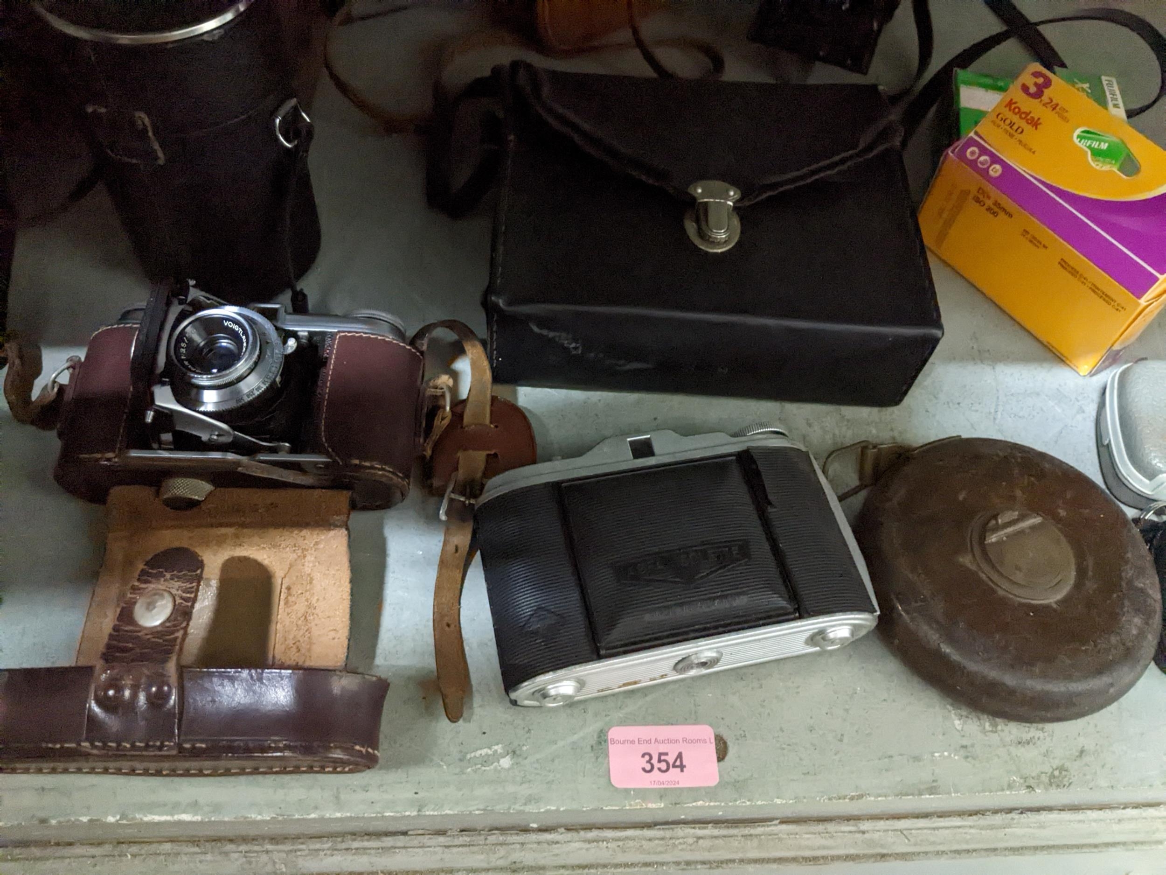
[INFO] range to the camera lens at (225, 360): 51 centimetres
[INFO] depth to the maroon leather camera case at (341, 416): 52 centimetres
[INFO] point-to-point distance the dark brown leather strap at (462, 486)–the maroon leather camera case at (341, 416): 6 centimetres
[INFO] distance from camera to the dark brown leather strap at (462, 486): 56 centimetres
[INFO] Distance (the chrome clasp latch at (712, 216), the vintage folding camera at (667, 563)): 14 centimetres
